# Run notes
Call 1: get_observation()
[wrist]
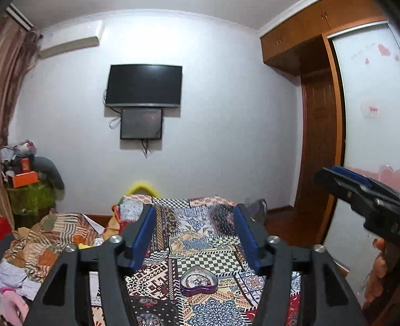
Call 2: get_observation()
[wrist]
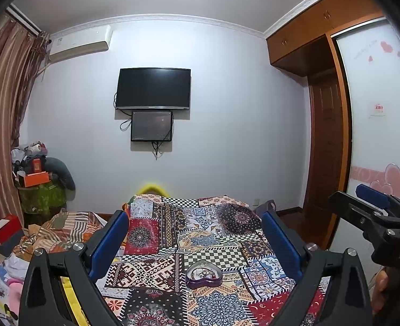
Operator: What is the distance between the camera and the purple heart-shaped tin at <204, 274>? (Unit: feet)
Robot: Somewhere near 1.2 ft.
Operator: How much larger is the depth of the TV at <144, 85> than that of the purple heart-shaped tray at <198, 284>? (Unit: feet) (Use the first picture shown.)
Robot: Estimated 3.3 ft.
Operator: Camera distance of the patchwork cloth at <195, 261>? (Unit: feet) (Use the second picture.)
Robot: Estimated at 1.5 ft.
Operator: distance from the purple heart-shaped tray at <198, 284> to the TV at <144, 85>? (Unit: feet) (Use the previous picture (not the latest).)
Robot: Around 5.1 ft.
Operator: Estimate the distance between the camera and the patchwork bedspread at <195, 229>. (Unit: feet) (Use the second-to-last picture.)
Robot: 2.6 ft or so.
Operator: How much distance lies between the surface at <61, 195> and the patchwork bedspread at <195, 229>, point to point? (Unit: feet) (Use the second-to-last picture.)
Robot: The distance is about 5.1 ft.
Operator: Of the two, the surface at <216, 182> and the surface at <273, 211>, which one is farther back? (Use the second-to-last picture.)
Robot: The surface at <273, 211> is the more distant one.
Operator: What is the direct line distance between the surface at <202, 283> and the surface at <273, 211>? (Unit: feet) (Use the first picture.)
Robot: Roughly 6.8 ft.
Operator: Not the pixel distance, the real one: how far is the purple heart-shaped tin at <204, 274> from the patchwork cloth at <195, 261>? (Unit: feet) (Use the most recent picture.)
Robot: Estimated: 0.3 ft.
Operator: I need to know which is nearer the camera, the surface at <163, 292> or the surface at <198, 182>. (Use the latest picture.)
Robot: the surface at <163, 292>
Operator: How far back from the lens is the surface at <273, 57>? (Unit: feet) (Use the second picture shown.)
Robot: It's 5.4 ft away.
